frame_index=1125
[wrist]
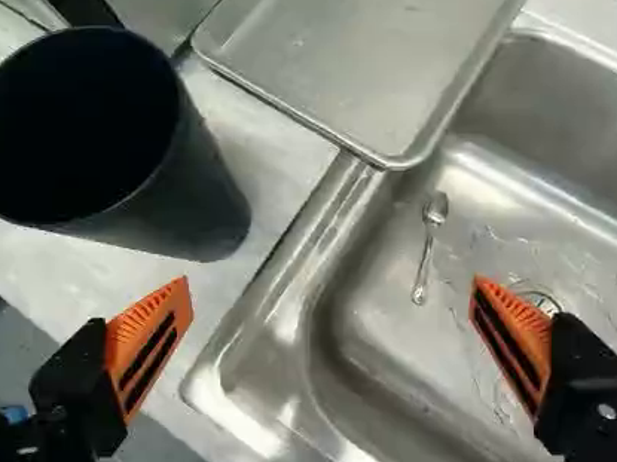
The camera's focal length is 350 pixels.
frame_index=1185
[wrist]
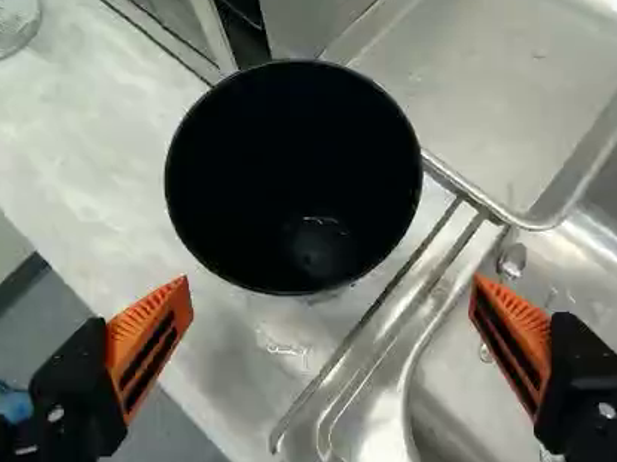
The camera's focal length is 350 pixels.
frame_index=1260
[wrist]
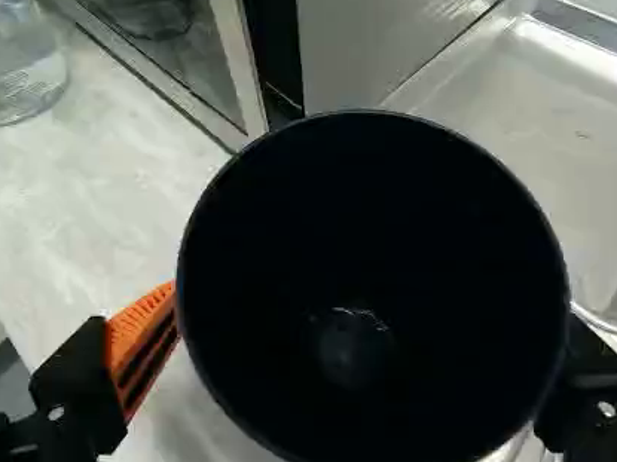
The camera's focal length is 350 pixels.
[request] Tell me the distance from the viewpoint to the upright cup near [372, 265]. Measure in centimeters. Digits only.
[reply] 17.2
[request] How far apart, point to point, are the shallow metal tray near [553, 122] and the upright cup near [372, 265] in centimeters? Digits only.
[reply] 26.0
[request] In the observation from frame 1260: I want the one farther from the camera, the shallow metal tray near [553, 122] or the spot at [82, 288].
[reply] shallow metal tray near [553, 122]
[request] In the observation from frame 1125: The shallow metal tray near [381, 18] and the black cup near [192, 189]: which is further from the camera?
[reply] shallow metal tray
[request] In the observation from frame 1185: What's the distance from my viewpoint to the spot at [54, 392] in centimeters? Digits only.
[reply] 11.2
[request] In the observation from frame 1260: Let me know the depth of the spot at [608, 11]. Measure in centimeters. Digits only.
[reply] 34.4
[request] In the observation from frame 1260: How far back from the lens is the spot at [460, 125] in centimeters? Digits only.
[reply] 30.6
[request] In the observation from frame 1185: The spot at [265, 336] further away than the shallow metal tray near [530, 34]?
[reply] No.
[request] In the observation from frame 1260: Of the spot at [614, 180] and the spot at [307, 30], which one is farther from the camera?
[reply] spot at [614, 180]
